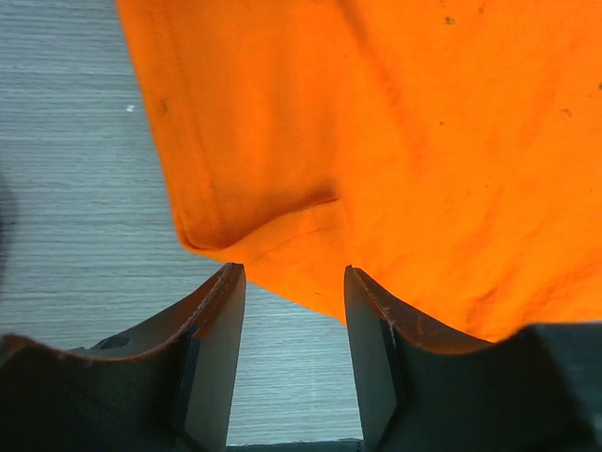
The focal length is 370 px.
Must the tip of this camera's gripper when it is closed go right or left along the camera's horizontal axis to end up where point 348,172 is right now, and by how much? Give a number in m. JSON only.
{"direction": "right", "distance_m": 0.027}

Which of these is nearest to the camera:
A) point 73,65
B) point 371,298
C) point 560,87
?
point 371,298

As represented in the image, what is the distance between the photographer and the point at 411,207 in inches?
7.69

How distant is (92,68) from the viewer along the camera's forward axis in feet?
0.527

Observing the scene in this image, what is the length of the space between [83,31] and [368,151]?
0.137m

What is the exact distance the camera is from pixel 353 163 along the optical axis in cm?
18.4

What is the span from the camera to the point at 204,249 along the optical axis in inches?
7.32

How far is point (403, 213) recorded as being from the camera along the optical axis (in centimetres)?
19.6

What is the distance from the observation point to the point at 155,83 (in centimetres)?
16.2

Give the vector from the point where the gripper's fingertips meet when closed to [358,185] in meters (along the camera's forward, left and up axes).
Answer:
(0.039, -0.032, 0.040)

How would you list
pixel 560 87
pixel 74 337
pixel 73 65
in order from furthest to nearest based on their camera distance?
pixel 74 337 > pixel 560 87 > pixel 73 65

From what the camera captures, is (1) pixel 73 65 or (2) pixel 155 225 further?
(2) pixel 155 225

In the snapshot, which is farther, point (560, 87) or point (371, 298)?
point (560, 87)

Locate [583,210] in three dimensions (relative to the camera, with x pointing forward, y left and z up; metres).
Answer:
(0.205, -0.158, 0.010)

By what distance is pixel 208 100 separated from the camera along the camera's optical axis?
16.7 centimetres

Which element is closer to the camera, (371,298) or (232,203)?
(371,298)

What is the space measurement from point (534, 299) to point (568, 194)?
66mm

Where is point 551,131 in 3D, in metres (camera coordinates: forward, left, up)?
(0.188, -0.128, 0.050)

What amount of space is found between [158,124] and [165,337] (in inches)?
4.75

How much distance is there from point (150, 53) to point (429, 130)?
0.438ft

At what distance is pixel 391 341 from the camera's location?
7.8 cm

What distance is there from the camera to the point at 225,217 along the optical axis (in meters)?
0.187

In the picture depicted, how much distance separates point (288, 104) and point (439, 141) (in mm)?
78

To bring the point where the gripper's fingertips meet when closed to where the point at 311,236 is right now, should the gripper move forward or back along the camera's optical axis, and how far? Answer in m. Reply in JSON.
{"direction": "forward", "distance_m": 0.043}

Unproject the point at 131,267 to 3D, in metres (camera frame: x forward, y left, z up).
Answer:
(0.195, 0.091, -0.021)

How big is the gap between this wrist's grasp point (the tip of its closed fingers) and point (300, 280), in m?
0.048

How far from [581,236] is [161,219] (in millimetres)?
234
